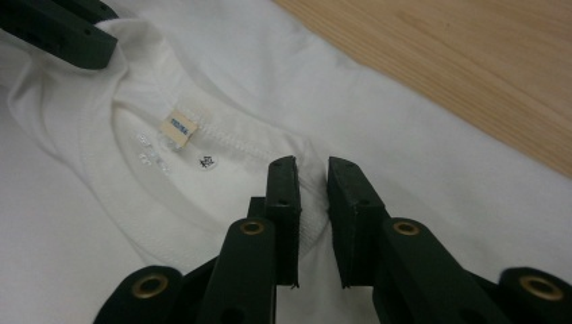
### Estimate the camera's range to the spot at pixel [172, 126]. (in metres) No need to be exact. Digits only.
0.13

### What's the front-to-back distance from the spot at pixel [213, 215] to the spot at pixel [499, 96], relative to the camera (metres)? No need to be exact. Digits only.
0.04

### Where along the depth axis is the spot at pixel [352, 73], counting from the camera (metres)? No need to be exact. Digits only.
0.14

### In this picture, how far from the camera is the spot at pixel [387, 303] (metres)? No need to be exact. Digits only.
0.06

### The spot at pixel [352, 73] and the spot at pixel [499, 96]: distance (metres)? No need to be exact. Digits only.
0.08

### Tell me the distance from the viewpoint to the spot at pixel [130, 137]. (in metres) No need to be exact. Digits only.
0.13

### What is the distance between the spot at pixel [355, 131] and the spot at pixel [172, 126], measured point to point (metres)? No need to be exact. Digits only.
0.08

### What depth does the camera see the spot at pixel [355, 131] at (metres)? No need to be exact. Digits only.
0.13

